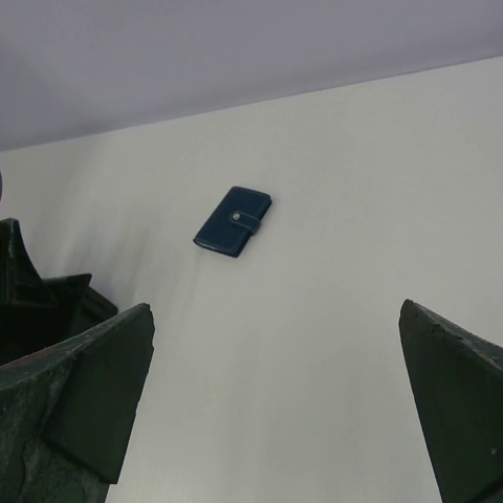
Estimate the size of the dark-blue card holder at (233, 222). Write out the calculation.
Real size: about 10.6 cm
Opposite edges: (213, 251), (257, 192)
Size in pixels = sqrt((257 - 213)^2 + (251 - 192)^2) = 74 px
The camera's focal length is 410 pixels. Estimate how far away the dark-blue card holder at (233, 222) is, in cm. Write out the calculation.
Depth = focal length * real size / size in pixels = 410 * 10.6 / 74 = 58.7 cm
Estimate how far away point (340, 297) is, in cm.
47.8
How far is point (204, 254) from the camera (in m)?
0.574
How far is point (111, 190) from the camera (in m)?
0.720
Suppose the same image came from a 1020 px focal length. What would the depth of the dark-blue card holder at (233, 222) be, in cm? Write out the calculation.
Depth = focal length * real size / size in pixels = 1020 * 10.6 / 74 = 146.1 cm
